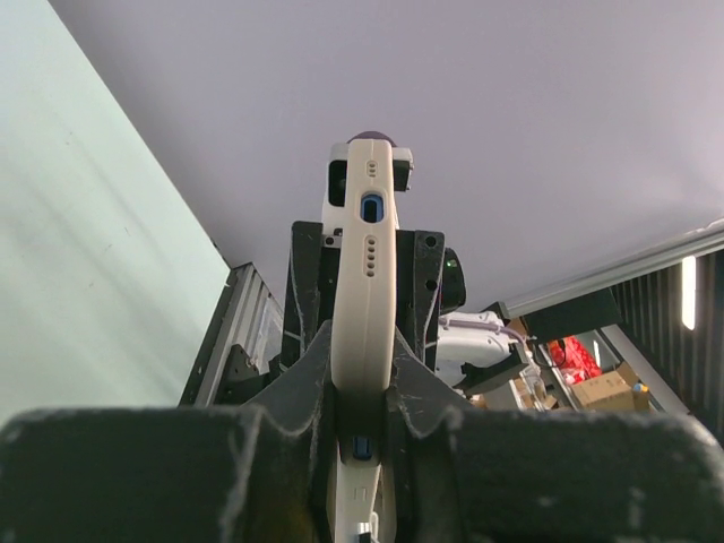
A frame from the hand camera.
sensor-to-point at 554,367 distance (centimetres):
423.5
the point at 563,102 distance from lens (centimetres):
71.2
the point at 531,155 depth estimate (centimetres):
75.7
